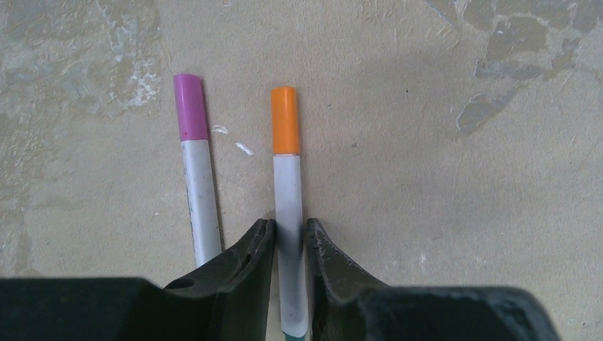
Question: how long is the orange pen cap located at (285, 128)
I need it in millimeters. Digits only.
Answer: 30

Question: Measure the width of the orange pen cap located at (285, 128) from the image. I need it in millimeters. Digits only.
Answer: 11

